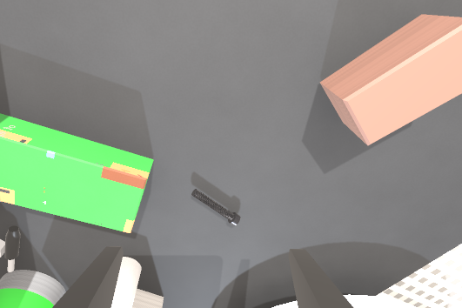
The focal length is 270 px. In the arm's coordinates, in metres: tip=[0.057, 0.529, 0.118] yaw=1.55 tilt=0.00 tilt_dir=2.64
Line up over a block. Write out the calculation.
Block: at (406, 76)
Going straight down, the gripper lands at: (207, 170)
Gap right in the picture ≈ 0.076 m
Gap up in the picture ≈ 0.065 m
Picture right, in the arm's axes = (cos(yaw), sin(yaw)) = (cos(1.55), sin(1.55)) = (0.021, 1.000)
Picture up, in the arm's axes = (-sin(yaw), cos(yaw)) = (-1.000, 0.021)
Move = gap right × picture right + gap up × picture up = 0.076 × (0.021, 1.000) + 0.065 × (-1.000, 0.021) = (-0.063, 0.077) m
New position = tip + move = (0.057, 0.529) + (-0.063, 0.077) = (-0.006, 0.606) m
Length of the move = √((-0.063)² + 0.077²) = 0.099 m
Lined up already (within 0.02 m)? 0.099 ≥ 0.02, so no
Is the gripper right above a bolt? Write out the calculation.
Bolt: at (217, 207)
Going straight down, the gripper lands at: (207, 170)
Gap right in the picture ≈ 0.006 m
Gap up in the picture ≈ -0.024 m
Picture right, in the arm's axes = (cos(yaw), sin(yaw)) = (cos(1.55), sin(1.55)) = (0.021, 1.000)
Picture up, in the arm's axes = (-sin(yaw), cos(yaw)) = (-1.000, 0.021)
Move = gap right × picture right + gap up × picture up = 0.006 × (0.021, 1.000) + (-0.024) × (-1.000, 0.021) = (0.024, 0.005) m
New position = tip + move = (0.057, 0.529) + (0.024, 0.005) = (0.081, 0.534) m
Length of the move = √(0.024² + 0.005²) = 0.025 m
Lined up (within 0.02 m)? 0.025 ≥ 0.02, so no
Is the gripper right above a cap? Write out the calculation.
Cap: at (126, 283)
Going straight down, the gripper lands at: (207, 170)
Gap right in the picture ≈ -0.053 m
Gap up in the picture ≈ -0.079 m
Picture right, in the arm's axes = (cos(yaw), sin(yaw)) = (cos(1.55), sin(1.55)) = (0.021, 1.000)
Picture up, in the arm's axes = (-sin(yaw), cos(yaw)) = (-1.000, 0.021)
Move = gap right × picture right + gap up × picture up = -0.053 × (0.021, 1.000) + (-0.079) × (-1.000, 0.021) = (0.078, -0.055) m
New position = tip + move = (0.057, 0.529) + (0.078, -0.055) = (0.135, 0.474) m
Length of the move = √(0.078² + (-0.055)²) = 0.095 m
Lined up (within 0.02 m)? 0.095 ≥ 0.02, so no
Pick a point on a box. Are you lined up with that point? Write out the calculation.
Box: at (40, 168)
Going straight down, the gripper lands at: (207, 170)
Gap right in the picture ≈ -0.084 m
Gap up in the picture ≈ 0.013 m
Picture right, in the arm's axes = (cos(yaw), sin(yaw)) = (cos(1.55), sin(1.55)) = (0.021, 1.000)
Picture up, in the arm's axes = (-sin(yaw), cos(yaw)) = (-1.000, 0.021)
Move = gap right × picture right + gap up × picture up = -0.084 × (0.021, 1.000) + 0.013 × (-1.000, 0.021) = (-0.015, -0.084) m
New position = tip + move = (0.057, 0.529) + (-0.015, -0.084) = (0.042, 0.445) m
Length of the move = √((-0.015)² + (-0.084)²) = 0.085 m
Lined up (within 0.02 m)? 0.085 ≥ 0.02, so no
